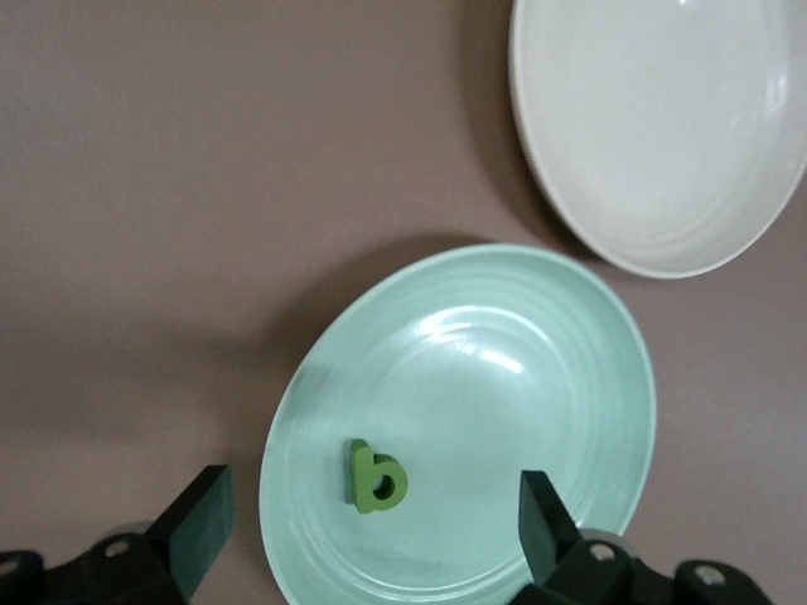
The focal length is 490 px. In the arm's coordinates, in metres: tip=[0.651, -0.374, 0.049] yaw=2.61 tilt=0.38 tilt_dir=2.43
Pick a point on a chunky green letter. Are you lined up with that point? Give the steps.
Chunky green letter: at (376, 478)
Going straight down, the gripper lands at: (339, 435)
Error right in the picture ≈ 0.013 m
Error up in the picture ≈ -0.018 m
Picture right, in the arm's axes = (cos(yaw), sin(yaw)) = (cos(2.61), sin(2.61)) = (-0.862, 0.507)
Picture up, in the arm's axes = (-sin(yaw), cos(yaw)) = (-0.507, -0.862)
Move = error right × picture right + error up × picture up = 0.013 × (-0.862, 0.507) + (-0.018) × (-0.507, -0.862) = (-0.002, 0.022) m
Target = tip + move = (0.651, -0.374) + (-0.002, 0.022) = (0.649, -0.352) m
Distance to move = √((-0.002)² + 0.022²) = 0.022 m
Lined up (within 0.02 m)? 0.022 ≥ 0.02, so no
